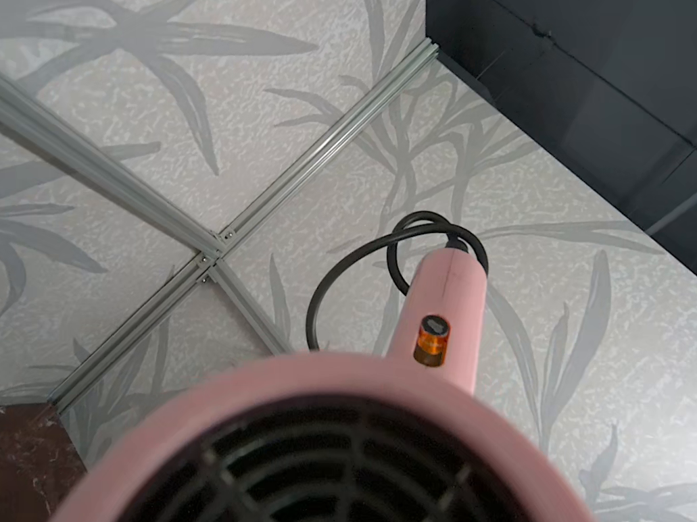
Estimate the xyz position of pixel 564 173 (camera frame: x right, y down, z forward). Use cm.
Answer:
(38.6, -14.7, 81.8)

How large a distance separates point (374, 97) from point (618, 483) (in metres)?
0.730

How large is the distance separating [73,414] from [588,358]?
35.79 inches

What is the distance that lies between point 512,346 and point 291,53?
1.834ft

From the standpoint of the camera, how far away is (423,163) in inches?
34.02

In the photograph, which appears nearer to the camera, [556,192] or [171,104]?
[171,104]

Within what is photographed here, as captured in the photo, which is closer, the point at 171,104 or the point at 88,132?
the point at 88,132

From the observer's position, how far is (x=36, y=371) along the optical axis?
75.6 centimetres

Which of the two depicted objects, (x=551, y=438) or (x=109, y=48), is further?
(x=551, y=438)

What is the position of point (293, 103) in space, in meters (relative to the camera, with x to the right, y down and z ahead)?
(-0.092, -0.245, 0.745)

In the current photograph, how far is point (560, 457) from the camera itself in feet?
2.354

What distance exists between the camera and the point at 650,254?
76.4cm

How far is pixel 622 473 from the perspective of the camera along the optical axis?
0.701 m

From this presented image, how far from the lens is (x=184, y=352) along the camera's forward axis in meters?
0.840

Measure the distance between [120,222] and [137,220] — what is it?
0.026 m

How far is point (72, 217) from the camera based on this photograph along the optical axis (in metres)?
0.589

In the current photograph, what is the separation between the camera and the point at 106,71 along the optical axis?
483 millimetres

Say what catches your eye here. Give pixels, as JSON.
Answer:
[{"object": "handle", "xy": [445, 300]}]
